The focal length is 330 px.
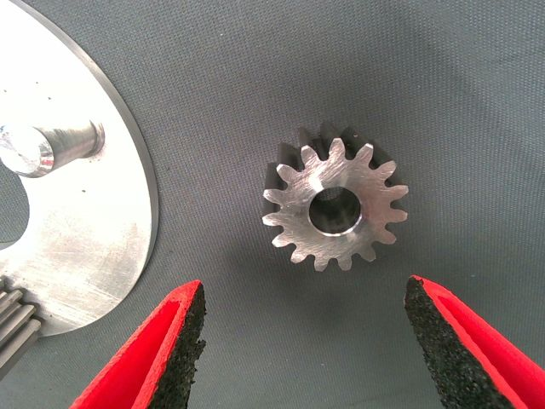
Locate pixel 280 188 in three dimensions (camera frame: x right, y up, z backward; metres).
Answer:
(0.002, 0.006, -0.093)

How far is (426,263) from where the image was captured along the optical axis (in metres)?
0.13

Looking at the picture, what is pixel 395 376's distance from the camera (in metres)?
0.16

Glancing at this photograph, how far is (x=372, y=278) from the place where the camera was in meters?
0.14

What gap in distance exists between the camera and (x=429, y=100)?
0.10 metres

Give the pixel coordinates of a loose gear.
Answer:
[334, 210]

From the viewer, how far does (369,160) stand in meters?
0.09

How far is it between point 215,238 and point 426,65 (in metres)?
0.09

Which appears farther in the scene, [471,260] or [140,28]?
[471,260]

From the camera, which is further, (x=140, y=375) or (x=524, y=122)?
(x=524, y=122)

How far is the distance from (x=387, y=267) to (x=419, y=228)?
20 millimetres

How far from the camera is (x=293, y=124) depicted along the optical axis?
10.9 centimetres

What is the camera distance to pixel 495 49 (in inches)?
3.86

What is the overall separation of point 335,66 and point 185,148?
0.183ft

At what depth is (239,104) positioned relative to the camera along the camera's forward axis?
10.6 centimetres

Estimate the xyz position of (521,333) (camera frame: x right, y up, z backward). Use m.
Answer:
(0.112, -0.056, -0.146)

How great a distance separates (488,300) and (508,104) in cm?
8.2

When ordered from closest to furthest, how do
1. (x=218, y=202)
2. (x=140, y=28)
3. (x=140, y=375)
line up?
(x=140, y=375)
(x=140, y=28)
(x=218, y=202)
